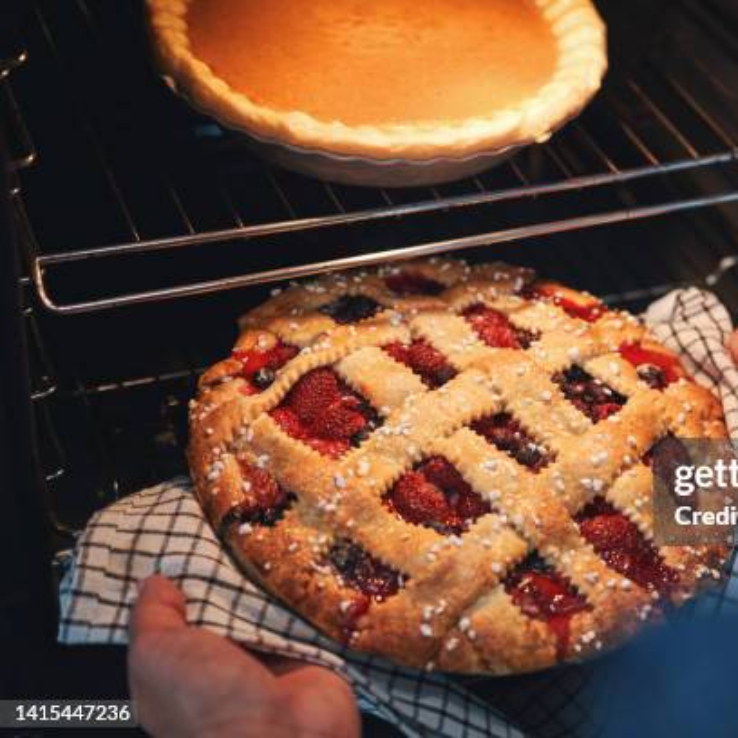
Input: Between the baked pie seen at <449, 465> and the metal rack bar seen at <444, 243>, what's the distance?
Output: 4.9 inches.
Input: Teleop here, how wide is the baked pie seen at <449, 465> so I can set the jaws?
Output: 11.2 inches.
